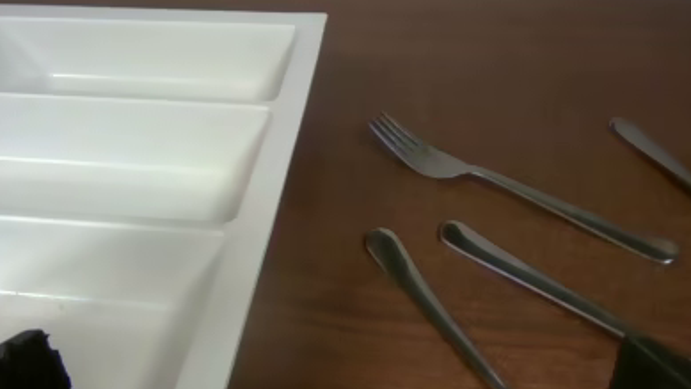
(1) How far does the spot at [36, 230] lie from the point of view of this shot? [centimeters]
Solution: It's 27.5 centimeters away.
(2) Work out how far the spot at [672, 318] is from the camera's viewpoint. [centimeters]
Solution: Approximately 28.4 centimeters.
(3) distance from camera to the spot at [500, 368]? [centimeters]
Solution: That's 26.5 centimeters.
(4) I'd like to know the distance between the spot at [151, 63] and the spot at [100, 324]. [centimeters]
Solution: roughly 22.7 centimeters
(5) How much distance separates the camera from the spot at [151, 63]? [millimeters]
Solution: Looks like 438 millimeters.
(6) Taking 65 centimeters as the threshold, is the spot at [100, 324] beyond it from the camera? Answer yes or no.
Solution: No.
